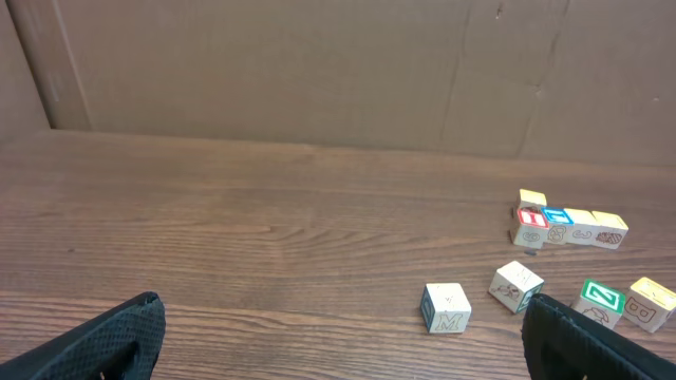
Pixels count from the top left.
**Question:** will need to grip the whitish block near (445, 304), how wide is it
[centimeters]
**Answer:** Roughly 4.2 centimeters.

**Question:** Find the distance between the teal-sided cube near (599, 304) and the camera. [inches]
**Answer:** Roughly 11.2 inches.

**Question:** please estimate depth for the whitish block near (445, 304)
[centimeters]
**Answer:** Roughly 27.7 centimeters.

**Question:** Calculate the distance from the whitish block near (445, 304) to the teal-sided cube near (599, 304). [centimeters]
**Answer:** Roughly 13.3 centimeters.

